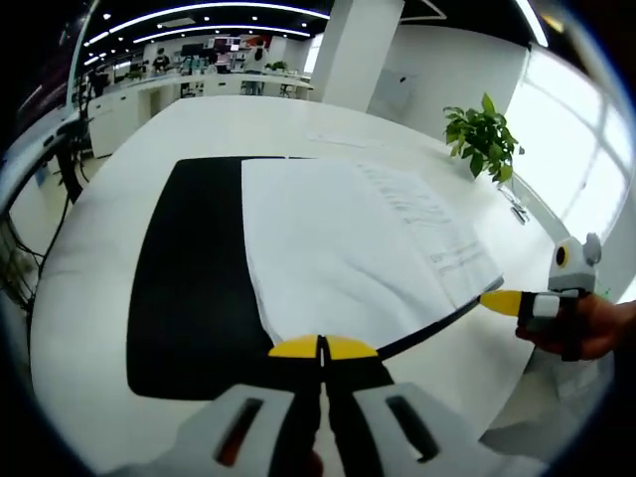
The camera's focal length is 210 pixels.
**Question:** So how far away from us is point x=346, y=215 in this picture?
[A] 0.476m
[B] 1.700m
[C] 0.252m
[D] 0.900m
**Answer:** C

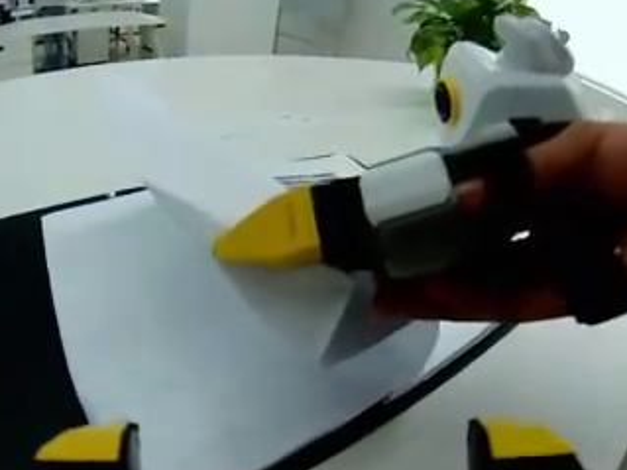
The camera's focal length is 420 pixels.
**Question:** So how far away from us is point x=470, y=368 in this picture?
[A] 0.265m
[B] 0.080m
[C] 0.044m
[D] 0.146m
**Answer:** A

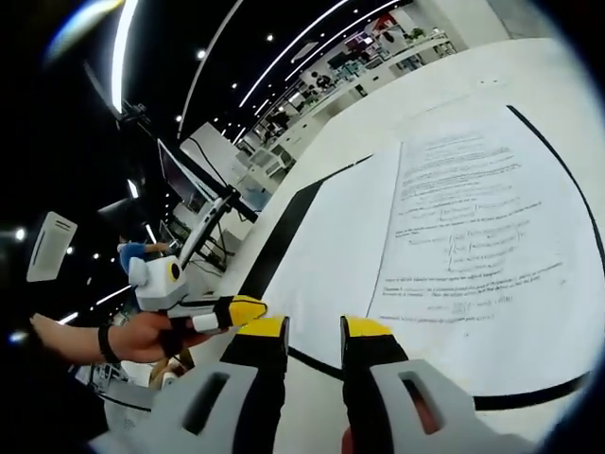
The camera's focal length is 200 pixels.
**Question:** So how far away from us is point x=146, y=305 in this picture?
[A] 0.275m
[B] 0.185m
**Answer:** B

